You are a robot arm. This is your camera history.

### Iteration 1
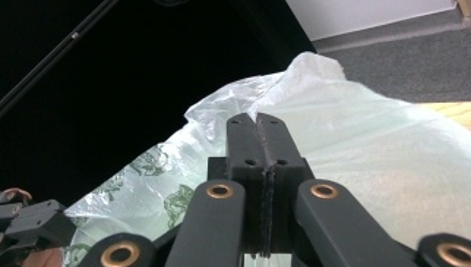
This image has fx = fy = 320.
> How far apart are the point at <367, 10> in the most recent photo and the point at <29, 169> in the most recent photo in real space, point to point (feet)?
approx. 5.4 ft

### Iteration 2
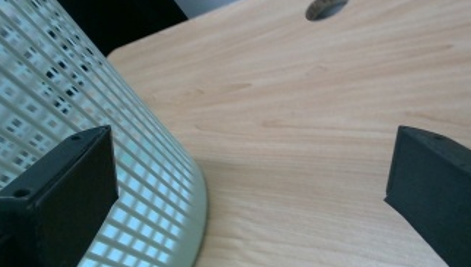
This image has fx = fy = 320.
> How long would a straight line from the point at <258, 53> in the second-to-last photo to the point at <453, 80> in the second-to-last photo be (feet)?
approx. 2.9 ft
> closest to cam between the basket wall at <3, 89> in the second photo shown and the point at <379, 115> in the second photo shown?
the basket wall at <3, 89> in the second photo shown
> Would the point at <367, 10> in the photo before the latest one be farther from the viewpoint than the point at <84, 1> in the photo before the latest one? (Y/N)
Y
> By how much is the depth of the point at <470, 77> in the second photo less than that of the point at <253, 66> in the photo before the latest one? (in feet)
5.0 ft
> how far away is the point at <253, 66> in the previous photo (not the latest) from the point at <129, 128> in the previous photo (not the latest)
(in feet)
approx. 2.5 ft
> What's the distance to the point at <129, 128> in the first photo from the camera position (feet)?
approx. 4.5 ft
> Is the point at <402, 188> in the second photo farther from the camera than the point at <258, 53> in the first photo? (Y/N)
N
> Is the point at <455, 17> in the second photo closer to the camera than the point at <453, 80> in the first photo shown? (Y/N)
Y
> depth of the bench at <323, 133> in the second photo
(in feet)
approx. 0.8 ft
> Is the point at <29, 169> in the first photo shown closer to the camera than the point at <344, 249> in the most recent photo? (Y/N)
N
